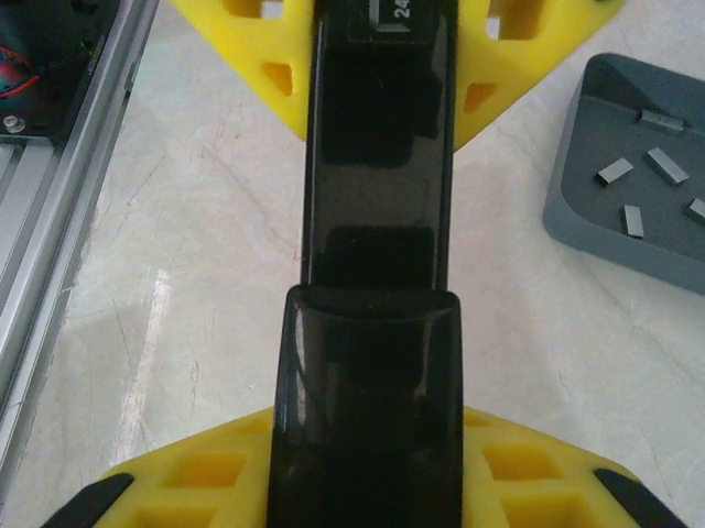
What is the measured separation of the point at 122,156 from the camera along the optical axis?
0.341m

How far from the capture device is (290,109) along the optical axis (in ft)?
0.266

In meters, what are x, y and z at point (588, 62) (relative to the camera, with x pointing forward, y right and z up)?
(0.365, 0.206, 0.174)

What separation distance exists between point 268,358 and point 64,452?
127 mm

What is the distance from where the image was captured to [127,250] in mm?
306

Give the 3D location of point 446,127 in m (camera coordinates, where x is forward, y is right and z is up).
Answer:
(0.068, 0.016, 0.022)

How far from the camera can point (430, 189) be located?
0.066 meters

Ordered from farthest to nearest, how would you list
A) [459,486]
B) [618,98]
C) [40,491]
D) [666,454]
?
[618,98] → [666,454] → [40,491] → [459,486]

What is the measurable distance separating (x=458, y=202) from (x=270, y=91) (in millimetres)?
281

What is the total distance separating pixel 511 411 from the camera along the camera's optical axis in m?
0.274

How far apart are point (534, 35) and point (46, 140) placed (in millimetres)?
382

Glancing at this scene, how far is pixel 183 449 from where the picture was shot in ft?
0.233

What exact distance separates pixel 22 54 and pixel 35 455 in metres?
0.309

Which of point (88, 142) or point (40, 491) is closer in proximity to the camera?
point (40, 491)

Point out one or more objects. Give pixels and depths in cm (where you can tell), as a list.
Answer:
- aluminium rail (55,165): 33.5 cm
- dark grey tray (584,210)

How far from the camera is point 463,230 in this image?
1.083ft

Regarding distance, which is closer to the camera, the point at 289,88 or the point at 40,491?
the point at 289,88

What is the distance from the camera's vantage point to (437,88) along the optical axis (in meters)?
0.067
